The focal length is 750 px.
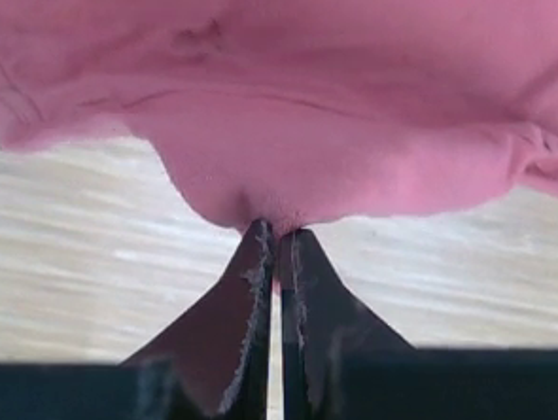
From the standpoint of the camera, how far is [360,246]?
16.63 inches

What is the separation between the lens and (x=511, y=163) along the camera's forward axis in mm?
399

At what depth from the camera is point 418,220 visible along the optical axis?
422 mm

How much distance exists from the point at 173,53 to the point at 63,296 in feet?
0.47

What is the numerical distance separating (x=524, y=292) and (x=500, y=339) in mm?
34

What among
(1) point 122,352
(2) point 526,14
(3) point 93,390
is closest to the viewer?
(3) point 93,390

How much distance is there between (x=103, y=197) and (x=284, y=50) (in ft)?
0.40

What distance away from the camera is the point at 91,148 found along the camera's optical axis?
1.249ft

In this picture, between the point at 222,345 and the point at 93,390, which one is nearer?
the point at 93,390

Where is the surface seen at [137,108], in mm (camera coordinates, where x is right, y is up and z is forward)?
(-70, 50, 367)

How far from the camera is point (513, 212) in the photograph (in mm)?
428

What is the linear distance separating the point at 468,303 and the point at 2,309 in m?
0.26

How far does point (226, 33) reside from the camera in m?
0.37

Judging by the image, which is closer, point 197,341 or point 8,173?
point 197,341

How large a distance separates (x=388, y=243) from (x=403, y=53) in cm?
10.8

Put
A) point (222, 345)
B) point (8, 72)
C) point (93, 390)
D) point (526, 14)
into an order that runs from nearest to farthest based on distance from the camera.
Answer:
point (93, 390) < point (222, 345) < point (8, 72) < point (526, 14)

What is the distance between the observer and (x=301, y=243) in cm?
13.1

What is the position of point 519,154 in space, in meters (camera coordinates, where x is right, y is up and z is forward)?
(0.130, 0.030, 0.398)

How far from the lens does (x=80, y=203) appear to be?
39.0 centimetres

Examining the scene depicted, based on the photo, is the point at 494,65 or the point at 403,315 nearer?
the point at 494,65

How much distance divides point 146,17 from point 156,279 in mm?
141

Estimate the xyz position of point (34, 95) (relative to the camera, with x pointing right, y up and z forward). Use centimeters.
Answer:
(-11.9, 5.6, 36.0)

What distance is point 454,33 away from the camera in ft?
1.26
